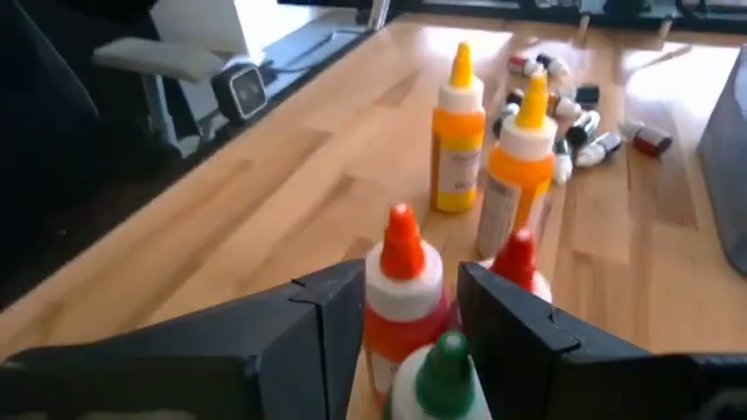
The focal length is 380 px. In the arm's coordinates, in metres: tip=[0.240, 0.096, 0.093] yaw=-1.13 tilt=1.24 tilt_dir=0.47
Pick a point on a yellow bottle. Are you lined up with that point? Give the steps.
Yellow bottle: at (460, 111)
Going straight down, the gripper lands at: (417, 350)
Error right in the image ≈ 0.038 m
Error up in the image ≈ 0.146 m
Image right, in the arm's axes = (cos(yaw), sin(yaw)) = (cos(-1.13), sin(-1.13)) = (0.427, -0.904)
Image up, in the arm's axes = (-sin(yaw), cos(yaw)) = (0.904, 0.427)
Move = error right * image right + error up * image up = 0.038 * (0.427, -0.904) + 0.146 * (0.904, 0.427) = (0.148, 0.028) m
New position = tip + move = (0.240, 0.096) + (0.148, 0.028) = (0.388, 0.124) m
Distance to move = sqrt(0.148^2 + 0.028^2) = 0.151 m
Lined up (within 0.02 m)? 0.151 >= 0.02, so no
